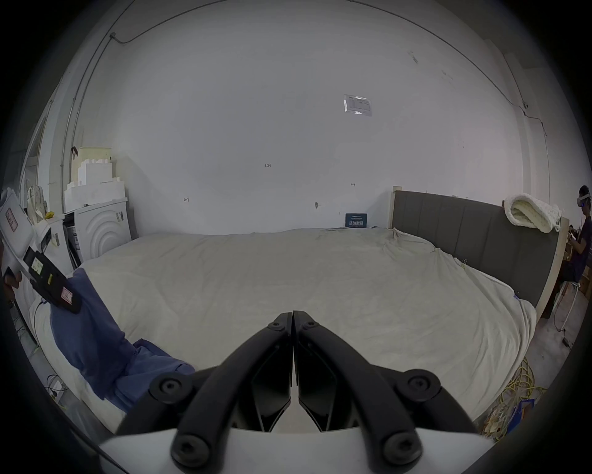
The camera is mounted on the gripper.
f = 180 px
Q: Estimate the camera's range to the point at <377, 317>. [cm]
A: around 38.9 cm
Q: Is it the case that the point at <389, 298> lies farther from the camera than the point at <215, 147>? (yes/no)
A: no
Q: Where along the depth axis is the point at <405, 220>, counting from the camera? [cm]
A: around 101.3 cm
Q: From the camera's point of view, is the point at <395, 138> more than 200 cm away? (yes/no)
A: no
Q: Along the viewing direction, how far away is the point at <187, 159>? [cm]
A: around 107.6 cm
